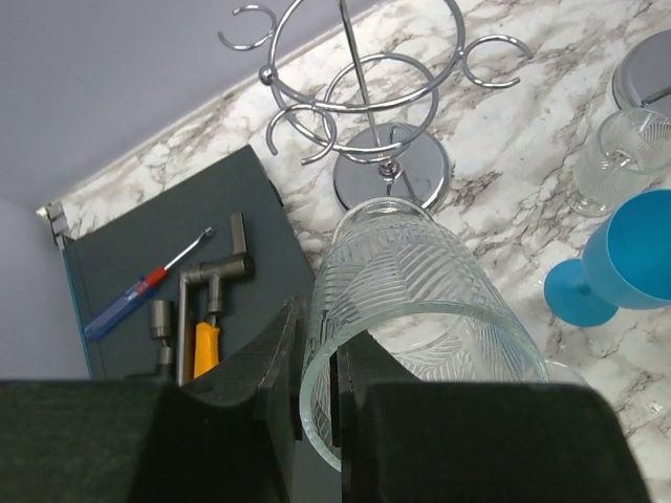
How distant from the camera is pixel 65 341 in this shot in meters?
0.560

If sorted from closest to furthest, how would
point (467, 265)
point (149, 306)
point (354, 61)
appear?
point (467, 265) → point (354, 61) → point (149, 306)

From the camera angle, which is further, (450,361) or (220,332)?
(220,332)

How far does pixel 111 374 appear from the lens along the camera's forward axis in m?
0.470

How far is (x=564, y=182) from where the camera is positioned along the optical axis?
1.576 ft

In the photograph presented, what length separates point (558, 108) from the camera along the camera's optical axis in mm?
511

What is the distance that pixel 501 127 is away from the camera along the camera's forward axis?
51.8cm

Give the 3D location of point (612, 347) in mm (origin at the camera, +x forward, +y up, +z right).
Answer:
(419, -93, 282)

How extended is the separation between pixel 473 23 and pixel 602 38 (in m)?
0.166

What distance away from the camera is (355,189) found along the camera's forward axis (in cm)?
50.9

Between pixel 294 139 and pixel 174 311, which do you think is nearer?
pixel 174 311

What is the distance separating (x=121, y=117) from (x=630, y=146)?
636mm

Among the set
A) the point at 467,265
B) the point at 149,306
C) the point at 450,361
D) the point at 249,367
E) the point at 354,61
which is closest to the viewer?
the point at 249,367

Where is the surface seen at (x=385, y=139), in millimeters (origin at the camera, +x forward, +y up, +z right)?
(519, 148, 58)

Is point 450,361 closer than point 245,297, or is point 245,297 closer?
point 450,361

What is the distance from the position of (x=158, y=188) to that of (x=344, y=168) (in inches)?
11.04

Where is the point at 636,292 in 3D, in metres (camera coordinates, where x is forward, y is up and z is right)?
(0.282, -0.025, 0.207)

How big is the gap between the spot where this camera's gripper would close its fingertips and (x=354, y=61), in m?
0.244

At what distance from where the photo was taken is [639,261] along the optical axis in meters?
0.313

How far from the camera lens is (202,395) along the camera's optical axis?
0.064 metres

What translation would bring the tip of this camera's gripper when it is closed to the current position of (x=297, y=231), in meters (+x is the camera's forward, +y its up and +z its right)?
(0.381, 0.052, -0.047)

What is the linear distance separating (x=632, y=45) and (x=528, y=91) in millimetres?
140

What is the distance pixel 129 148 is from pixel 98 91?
0.103 m

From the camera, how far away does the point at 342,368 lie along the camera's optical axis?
0.285ft

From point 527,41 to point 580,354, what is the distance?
1.351 feet

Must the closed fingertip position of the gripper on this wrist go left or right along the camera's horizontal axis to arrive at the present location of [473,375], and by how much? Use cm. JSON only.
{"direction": "right", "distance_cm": 5.4}

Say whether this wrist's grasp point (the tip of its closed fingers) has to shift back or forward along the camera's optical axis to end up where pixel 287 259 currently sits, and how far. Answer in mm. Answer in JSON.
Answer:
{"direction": "forward", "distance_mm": 323}
